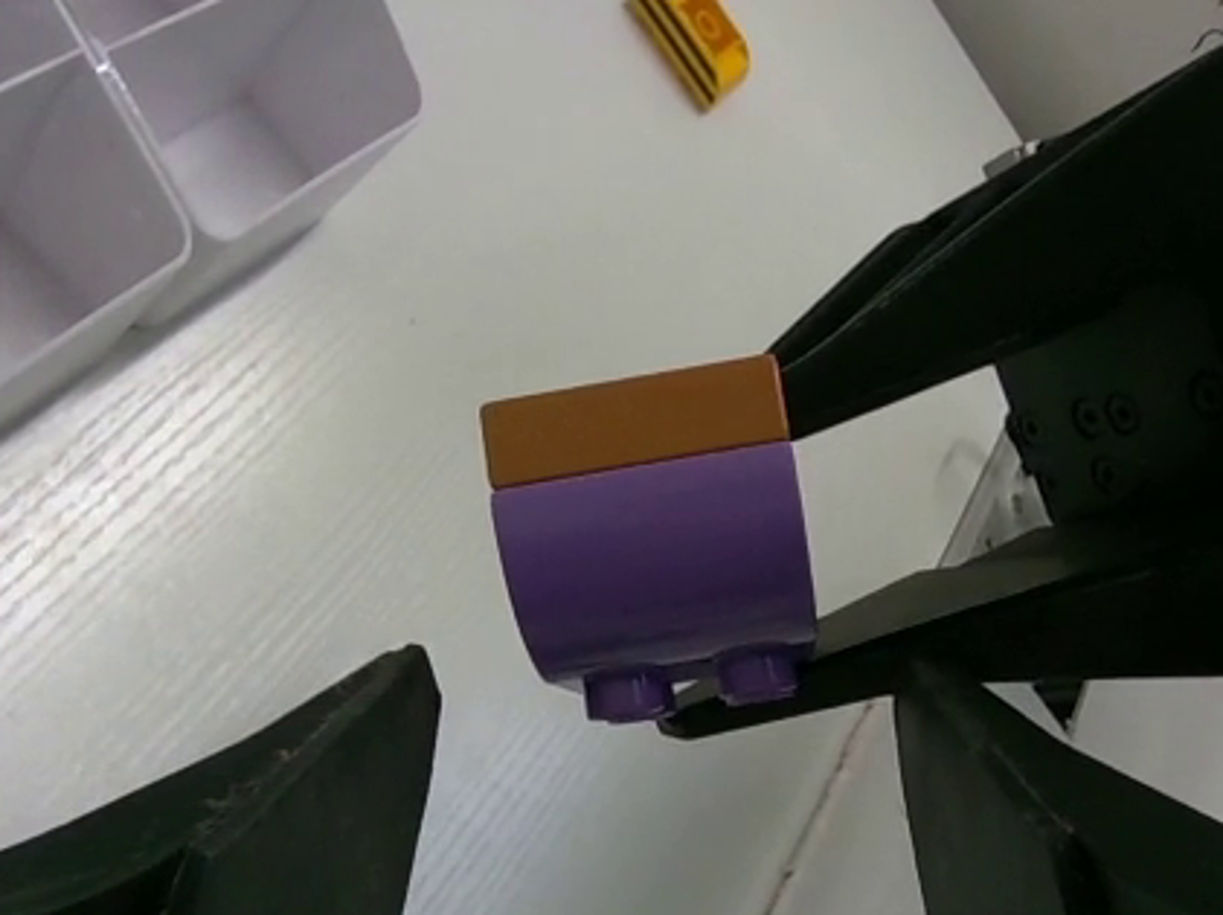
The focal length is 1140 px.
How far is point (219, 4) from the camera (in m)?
0.298
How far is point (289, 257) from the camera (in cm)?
38.9
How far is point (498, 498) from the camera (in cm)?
11.8
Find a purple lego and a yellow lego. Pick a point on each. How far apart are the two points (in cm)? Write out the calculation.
Purple lego: at (657, 576), depth ≈ 12.1 cm
Yellow lego: at (678, 10), depth ≈ 52.7 cm
Gap in the image plane ≈ 24.9 cm
Depth gap = 52.7 − 12.1 = 40.6 cm
Total distance = √(gap in the image plane² + depth gap²) = √(24.9² + 40.6²) = 47.6 cm
